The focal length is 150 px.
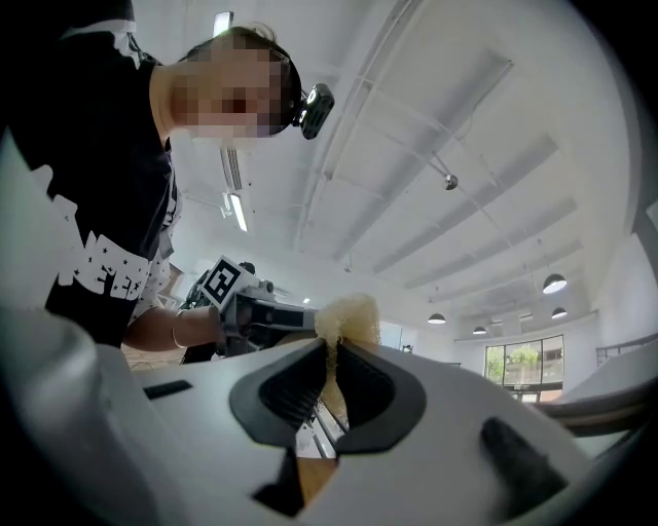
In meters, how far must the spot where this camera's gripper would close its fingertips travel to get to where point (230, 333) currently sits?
0.156

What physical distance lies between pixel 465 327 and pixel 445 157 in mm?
7489

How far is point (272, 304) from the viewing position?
0.199 metres

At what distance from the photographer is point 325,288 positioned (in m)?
5.472

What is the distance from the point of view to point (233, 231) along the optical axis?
4.712 metres

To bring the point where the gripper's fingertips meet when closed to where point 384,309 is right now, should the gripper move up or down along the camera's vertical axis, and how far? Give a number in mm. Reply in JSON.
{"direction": "down", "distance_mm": 1708}

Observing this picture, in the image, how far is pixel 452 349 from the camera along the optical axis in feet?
17.972

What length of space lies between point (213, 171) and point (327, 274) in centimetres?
445.8

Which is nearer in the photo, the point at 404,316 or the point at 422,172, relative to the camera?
the point at 422,172

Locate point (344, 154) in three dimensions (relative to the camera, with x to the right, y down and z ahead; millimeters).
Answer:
(187, -1653, 2093)

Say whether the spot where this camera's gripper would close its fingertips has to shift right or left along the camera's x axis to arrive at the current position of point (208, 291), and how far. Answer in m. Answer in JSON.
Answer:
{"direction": "left", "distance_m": 0.179}

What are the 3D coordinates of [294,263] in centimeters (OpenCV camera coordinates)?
(-134.6, 3.0, 539.2)

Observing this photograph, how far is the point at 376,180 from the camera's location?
2611mm

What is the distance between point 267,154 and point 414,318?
271.27 inches

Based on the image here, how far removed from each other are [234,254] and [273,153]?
388.8 centimetres

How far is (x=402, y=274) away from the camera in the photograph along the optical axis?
17.118 feet

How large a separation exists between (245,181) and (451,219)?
181.93 inches

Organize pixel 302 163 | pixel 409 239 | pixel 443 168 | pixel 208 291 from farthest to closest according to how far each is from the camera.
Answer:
pixel 409 239 > pixel 302 163 > pixel 443 168 > pixel 208 291

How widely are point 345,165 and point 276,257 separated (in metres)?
3.911

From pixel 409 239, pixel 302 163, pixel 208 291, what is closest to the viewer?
pixel 208 291

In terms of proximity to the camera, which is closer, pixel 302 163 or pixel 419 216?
pixel 302 163

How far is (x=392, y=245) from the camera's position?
422.6cm

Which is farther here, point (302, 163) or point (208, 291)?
point (302, 163)

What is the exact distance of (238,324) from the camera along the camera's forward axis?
179 mm

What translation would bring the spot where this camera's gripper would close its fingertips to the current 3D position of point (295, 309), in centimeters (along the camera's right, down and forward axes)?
(-4.2, 1.0, 9.3)

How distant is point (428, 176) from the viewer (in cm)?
219.5

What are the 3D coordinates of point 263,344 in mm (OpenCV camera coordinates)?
(-99, 118, 198)
